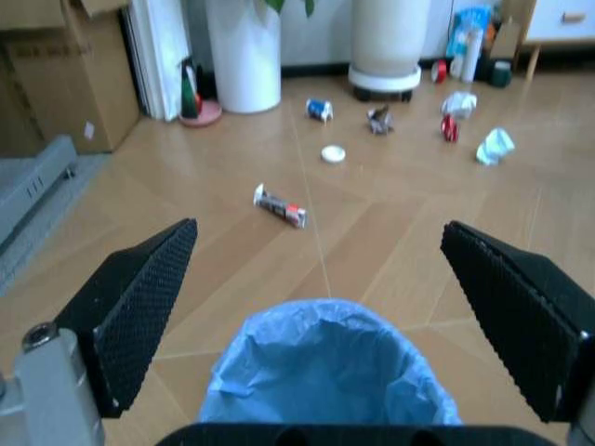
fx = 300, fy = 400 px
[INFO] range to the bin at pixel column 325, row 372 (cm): 39.8
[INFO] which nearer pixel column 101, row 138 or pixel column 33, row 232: pixel column 33, row 232
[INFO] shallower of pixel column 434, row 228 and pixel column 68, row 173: pixel column 434, row 228
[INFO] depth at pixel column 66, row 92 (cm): 115.7
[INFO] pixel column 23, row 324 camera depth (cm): 67.9
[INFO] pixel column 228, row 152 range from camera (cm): 125.4
